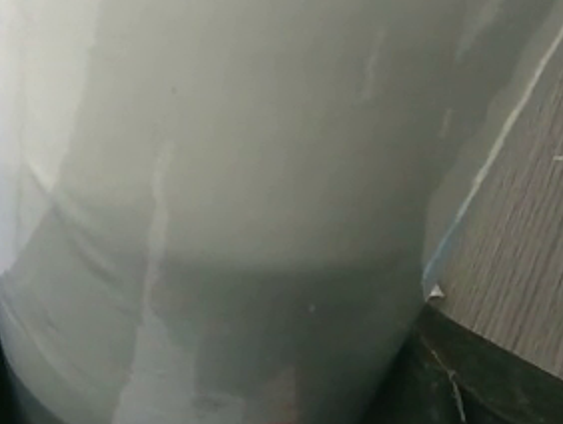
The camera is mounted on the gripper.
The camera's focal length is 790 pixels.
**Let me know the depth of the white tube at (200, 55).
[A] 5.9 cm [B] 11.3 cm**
[A]

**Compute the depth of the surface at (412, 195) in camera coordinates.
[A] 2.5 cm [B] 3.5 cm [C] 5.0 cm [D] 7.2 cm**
[D]

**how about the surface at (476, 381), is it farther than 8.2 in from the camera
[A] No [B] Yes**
[A]

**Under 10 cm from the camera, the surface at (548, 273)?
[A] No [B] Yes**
[A]

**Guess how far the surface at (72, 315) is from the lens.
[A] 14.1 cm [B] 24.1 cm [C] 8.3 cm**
[C]

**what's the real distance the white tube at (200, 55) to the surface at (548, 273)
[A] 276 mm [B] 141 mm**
[A]

